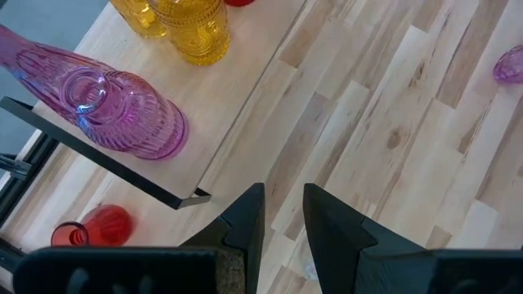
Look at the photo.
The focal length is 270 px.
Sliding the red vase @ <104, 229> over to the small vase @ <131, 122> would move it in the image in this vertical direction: up.
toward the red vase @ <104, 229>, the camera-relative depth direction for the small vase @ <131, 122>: farther
